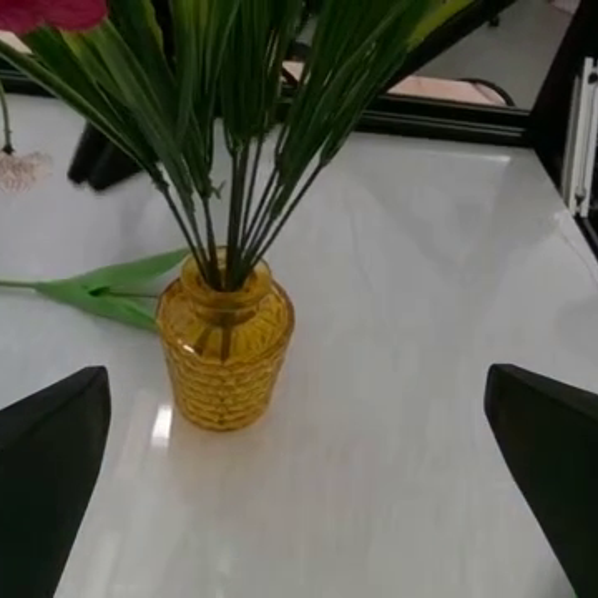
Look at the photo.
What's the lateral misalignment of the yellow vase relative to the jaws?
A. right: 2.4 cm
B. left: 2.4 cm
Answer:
B
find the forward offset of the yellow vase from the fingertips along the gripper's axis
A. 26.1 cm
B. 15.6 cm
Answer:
B
